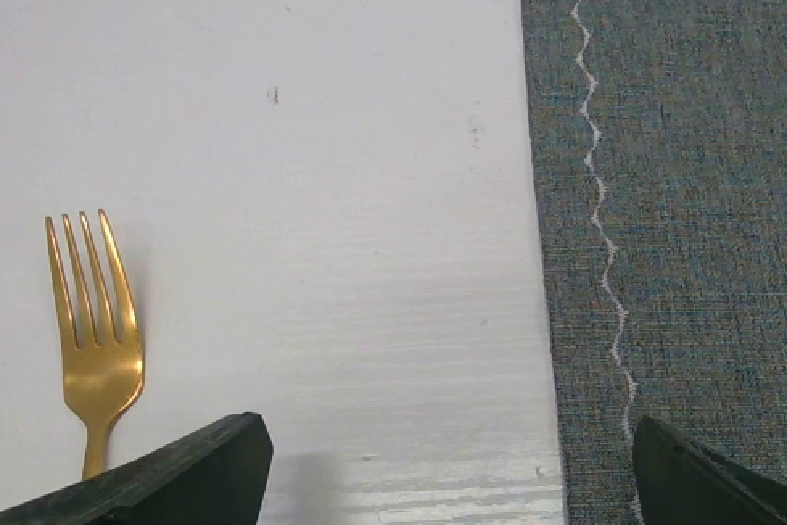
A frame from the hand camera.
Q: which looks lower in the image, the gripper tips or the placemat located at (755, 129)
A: the gripper tips
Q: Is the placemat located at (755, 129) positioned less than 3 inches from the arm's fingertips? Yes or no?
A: no
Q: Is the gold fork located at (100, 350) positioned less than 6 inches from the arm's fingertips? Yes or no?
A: yes
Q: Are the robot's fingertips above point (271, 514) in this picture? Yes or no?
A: yes
